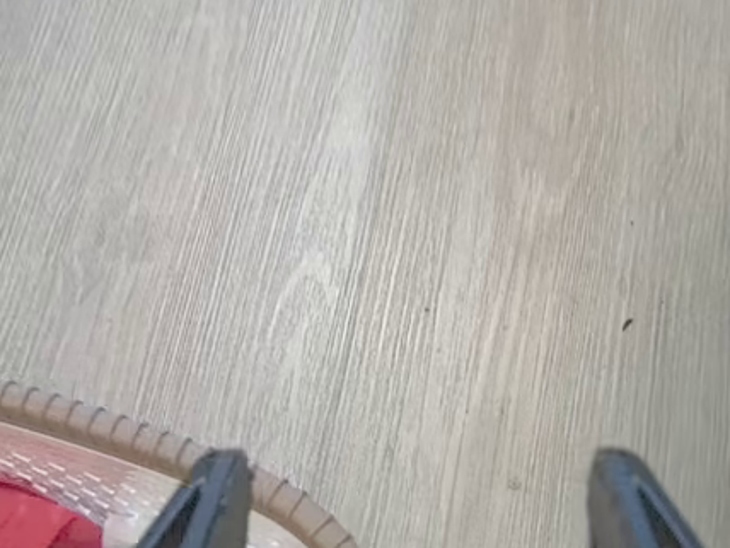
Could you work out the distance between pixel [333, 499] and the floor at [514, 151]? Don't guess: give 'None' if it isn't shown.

193 millimeters.

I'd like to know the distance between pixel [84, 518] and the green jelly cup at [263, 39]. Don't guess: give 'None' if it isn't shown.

None

